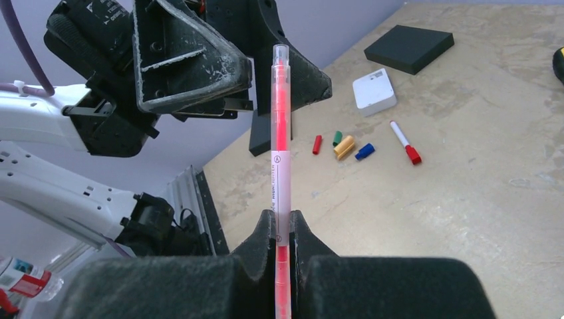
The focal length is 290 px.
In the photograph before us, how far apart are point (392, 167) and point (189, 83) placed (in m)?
0.356

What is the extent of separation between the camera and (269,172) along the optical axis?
0.594m

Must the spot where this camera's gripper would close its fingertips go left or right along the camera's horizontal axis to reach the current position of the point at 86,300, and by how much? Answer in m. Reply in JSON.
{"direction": "left", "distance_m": 0.020}

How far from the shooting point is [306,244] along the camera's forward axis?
0.295 ft

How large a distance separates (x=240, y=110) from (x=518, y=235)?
0.311 meters

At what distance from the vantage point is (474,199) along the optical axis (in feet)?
1.134

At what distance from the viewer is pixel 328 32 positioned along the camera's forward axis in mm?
740

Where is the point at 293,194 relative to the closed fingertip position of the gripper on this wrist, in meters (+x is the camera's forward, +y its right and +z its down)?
(0.367, 0.013, 0.029)

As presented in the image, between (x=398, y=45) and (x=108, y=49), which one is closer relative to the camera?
(x=108, y=49)

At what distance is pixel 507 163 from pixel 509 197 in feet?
0.163

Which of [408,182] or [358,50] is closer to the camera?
[408,182]

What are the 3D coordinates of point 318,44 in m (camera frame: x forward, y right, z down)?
(0.746, 0.081, -0.308)

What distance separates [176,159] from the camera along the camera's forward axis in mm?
755

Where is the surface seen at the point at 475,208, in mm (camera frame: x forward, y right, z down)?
(340, 223, 53)

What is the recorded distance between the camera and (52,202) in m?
0.400

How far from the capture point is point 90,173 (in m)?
0.686

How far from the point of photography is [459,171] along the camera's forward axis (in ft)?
1.245

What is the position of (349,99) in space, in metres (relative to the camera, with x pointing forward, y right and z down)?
(0.609, 0.132, -0.136)

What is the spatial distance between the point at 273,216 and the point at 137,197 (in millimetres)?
410

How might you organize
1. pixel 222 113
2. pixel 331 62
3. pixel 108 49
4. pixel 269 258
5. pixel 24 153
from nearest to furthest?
pixel 269 258 < pixel 222 113 < pixel 108 49 < pixel 24 153 < pixel 331 62

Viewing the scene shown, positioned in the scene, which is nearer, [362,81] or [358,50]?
[362,81]

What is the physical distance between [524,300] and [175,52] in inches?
14.07

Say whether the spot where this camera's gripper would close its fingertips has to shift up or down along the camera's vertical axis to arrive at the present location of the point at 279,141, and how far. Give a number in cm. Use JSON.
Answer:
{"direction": "up", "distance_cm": 3.6}

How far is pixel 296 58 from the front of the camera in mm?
194

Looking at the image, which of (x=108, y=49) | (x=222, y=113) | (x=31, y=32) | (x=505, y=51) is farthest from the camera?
(x=31, y=32)

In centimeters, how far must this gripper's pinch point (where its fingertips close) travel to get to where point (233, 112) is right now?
12.1

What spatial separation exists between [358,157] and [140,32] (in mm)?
379
